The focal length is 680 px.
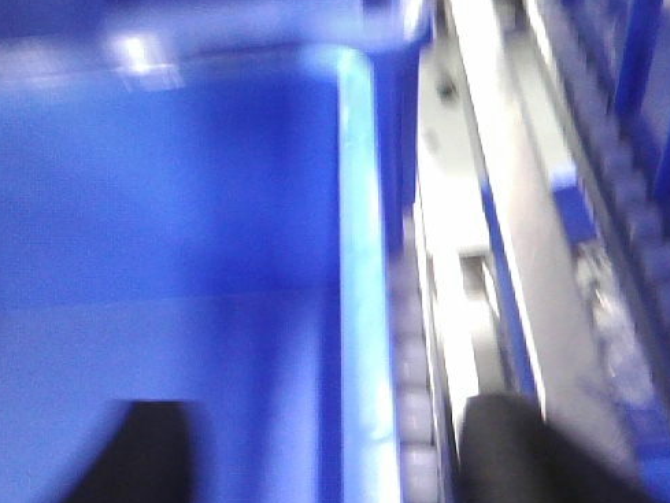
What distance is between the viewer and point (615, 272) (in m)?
0.468

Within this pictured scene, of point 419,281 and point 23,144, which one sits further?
point 419,281

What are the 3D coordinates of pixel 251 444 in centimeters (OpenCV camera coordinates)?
(-4.8, 11.0, 38.2)

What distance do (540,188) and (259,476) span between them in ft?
0.844

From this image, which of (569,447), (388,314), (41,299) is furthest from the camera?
(41,299)

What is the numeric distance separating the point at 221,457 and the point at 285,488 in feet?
0.142

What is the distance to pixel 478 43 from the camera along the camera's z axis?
58.1cm

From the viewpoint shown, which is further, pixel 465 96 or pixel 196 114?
pixel 465 96

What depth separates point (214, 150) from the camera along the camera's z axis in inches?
14.58

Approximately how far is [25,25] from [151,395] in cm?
39.7

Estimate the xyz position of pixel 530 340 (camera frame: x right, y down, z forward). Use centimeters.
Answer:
(10.7, 4.9, 37.6)

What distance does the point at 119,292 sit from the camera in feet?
1.463

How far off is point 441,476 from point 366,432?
0.201 meters

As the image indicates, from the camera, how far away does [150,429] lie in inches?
4.04

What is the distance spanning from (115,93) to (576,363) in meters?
0.281

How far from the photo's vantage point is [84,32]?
73.8 centimetres

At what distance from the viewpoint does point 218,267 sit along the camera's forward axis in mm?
430

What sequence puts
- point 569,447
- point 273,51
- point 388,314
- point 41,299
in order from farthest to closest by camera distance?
point 41,299
point 273,51
point 388,314
point 569,447

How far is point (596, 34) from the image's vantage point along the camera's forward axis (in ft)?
2.010

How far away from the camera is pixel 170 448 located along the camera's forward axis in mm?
101

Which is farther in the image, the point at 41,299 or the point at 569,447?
the point at 41,299

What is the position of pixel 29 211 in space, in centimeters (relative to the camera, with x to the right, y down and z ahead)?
(-17.7, -2.3, 38.9)
